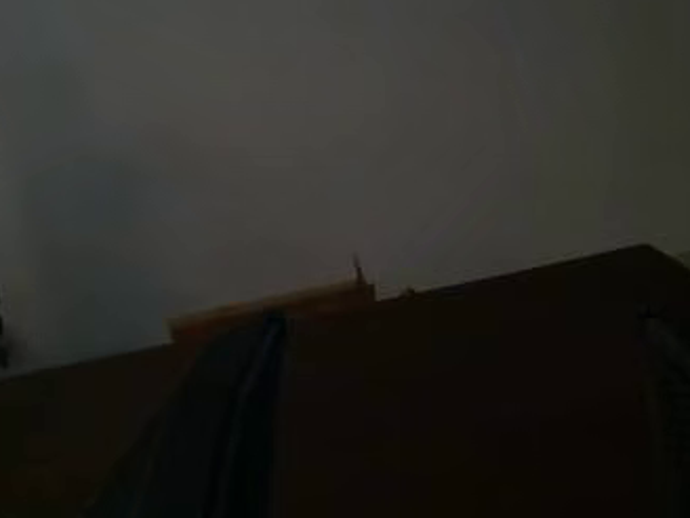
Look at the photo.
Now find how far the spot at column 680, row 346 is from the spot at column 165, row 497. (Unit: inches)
2.3in
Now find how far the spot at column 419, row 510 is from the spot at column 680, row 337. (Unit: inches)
12.9in
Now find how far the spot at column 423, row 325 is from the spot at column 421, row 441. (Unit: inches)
5.5in
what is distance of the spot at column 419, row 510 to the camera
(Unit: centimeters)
40.7cm
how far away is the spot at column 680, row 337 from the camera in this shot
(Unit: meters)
0.098m
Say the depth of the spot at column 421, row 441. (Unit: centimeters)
46.2cm
